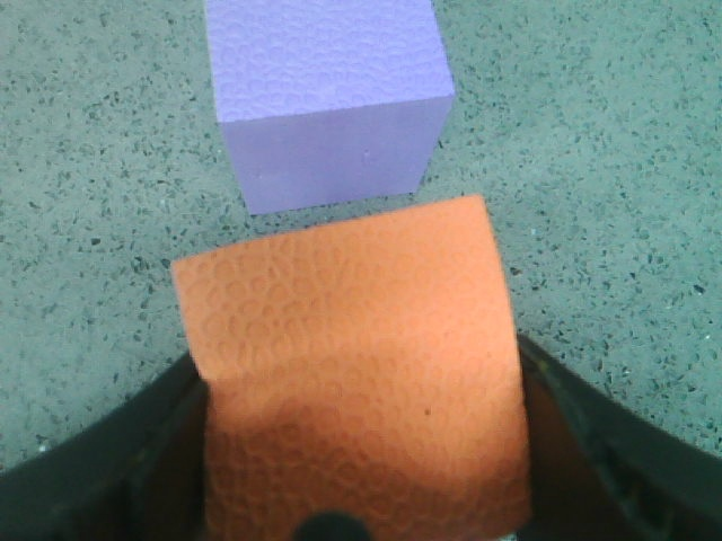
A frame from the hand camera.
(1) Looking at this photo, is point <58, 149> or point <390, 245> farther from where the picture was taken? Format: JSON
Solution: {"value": "point <58, 149>"}
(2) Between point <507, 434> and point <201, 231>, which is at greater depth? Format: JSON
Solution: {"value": "point <201, 231>"}
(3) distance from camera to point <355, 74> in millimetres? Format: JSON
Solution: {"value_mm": 141}
